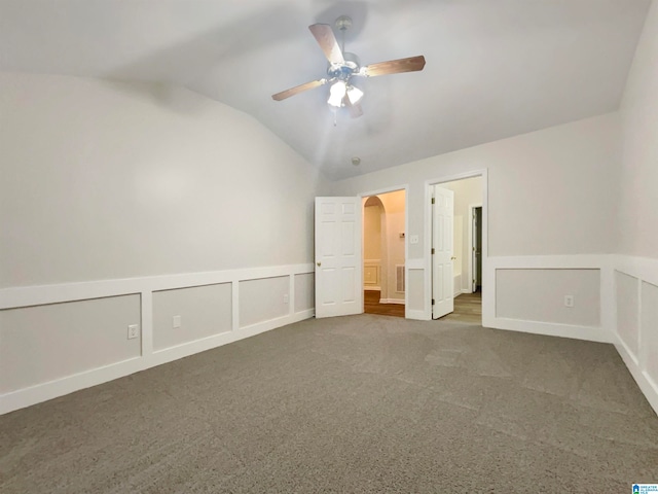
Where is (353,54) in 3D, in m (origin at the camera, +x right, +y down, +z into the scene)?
(0.21, -1.69, 2.72)

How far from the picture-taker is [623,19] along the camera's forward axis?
2.31m

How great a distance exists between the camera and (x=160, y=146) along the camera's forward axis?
301cm

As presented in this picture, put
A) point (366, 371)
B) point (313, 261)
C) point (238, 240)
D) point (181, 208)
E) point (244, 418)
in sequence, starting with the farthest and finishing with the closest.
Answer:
point (313, 261) → point (238, 240) → point (181, 208) → point (366, 371) → point (244, 418)

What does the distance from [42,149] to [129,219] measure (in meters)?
0.74

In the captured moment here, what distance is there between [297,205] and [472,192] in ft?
15.6

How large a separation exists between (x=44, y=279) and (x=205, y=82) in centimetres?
227

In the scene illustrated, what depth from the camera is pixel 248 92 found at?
3.45 metres

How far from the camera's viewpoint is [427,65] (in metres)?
2.95

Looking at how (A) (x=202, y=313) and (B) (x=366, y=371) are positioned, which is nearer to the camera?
(B) (x=366, y=371)

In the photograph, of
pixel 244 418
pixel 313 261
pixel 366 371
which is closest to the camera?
pixel 244 418

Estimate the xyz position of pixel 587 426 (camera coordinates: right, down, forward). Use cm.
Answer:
(148, 103, 178)

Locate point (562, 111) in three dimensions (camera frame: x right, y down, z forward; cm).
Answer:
(251, -145, 333)

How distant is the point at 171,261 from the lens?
309cm

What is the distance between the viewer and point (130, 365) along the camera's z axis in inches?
108

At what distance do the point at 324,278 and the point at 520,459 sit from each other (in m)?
3.61

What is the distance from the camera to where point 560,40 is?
2.56 m

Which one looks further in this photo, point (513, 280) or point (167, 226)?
point (513, 280)

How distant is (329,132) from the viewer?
14.0 feet

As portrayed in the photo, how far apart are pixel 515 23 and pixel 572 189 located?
6.46 feet

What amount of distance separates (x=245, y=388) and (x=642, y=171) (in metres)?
3.47

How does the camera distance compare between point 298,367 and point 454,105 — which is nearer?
point 298,367

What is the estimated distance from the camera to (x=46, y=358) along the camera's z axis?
228 centimetres
